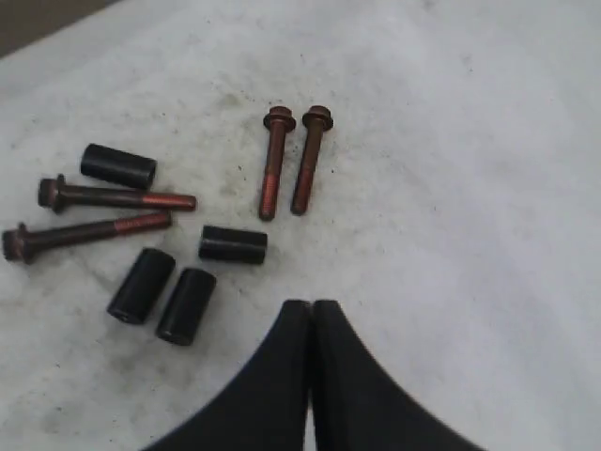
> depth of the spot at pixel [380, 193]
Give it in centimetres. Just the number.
29
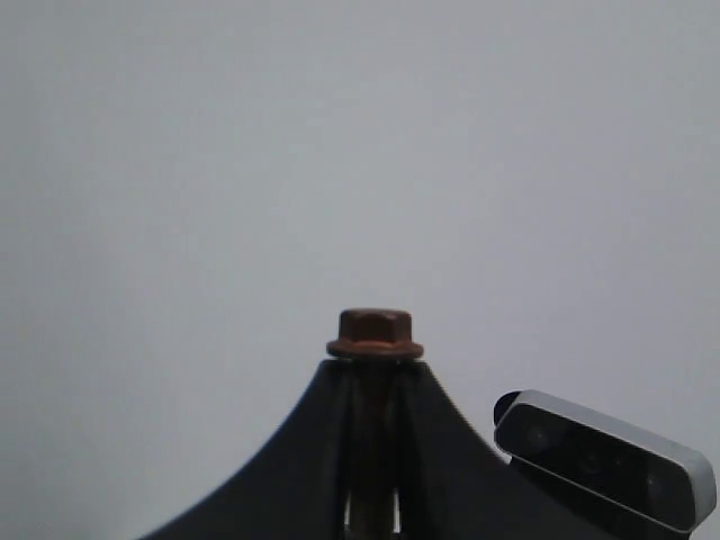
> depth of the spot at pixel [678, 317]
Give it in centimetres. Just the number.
52
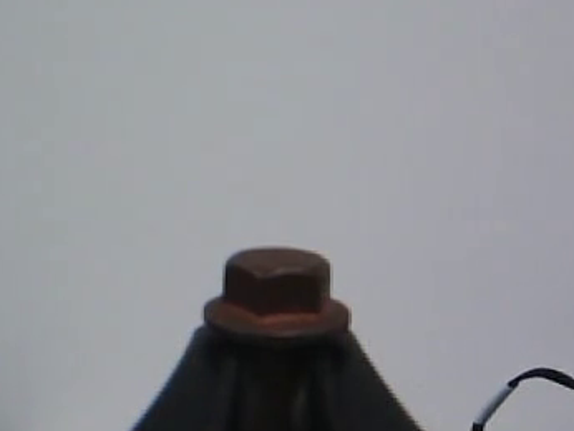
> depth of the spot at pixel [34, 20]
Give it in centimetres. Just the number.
61
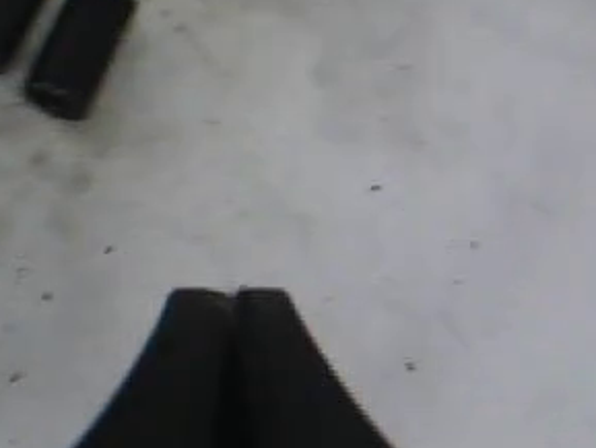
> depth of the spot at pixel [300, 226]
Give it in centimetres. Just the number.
27
